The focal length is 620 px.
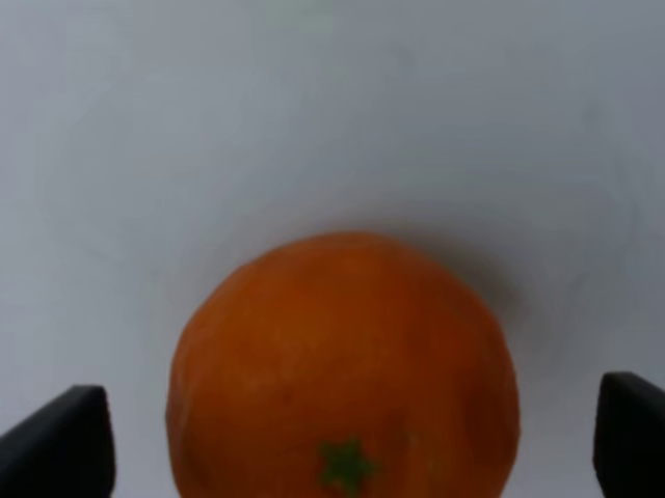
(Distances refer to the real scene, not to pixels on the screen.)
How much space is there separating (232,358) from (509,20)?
0.097m

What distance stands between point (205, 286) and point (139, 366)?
0.090 ft

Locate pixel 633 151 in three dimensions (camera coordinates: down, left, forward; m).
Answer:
(-0.024, -0.070, 0.148)

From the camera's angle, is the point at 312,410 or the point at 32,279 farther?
the point at 32,279

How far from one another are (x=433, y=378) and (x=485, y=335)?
0.70 inches

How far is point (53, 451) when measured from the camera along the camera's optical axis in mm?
98

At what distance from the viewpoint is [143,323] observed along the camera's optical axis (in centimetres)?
15.9

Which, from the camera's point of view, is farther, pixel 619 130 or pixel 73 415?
pixel 619 130

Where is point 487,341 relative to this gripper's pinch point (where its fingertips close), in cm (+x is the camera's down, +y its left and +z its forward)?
(-1.4, -2.6, 0.2)

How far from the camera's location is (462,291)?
5.09 inches

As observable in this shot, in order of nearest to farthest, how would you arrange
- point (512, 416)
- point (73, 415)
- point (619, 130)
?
point (73, 415) → point (512, 416) → point (619, 130)

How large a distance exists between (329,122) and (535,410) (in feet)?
0.293

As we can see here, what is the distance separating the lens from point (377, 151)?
0.489 ft

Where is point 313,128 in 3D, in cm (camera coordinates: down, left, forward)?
(-3.0, 0.4, 14.8)

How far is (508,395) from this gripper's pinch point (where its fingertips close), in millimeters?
31

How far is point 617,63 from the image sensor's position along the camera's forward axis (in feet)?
0.472

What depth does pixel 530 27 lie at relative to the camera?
14.3 centimetres

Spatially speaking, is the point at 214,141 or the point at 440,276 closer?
the point at 440,276

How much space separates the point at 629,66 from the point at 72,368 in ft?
0.503

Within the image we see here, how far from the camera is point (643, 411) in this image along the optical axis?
0.101 metres

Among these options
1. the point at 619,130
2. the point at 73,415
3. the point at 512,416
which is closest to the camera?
the point at 73,415

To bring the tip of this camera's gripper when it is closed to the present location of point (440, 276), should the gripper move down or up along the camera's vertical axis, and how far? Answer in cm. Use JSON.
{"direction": "up", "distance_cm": 2.6}

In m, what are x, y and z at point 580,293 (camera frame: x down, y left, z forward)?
(0.010, -0.061, 0.155)

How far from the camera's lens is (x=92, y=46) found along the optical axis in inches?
5.73

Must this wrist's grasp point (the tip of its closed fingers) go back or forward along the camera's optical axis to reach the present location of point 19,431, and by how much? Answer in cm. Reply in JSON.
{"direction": "back", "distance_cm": 2.1}

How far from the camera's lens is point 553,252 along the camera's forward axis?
0.153 m

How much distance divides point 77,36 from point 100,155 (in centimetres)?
2.7
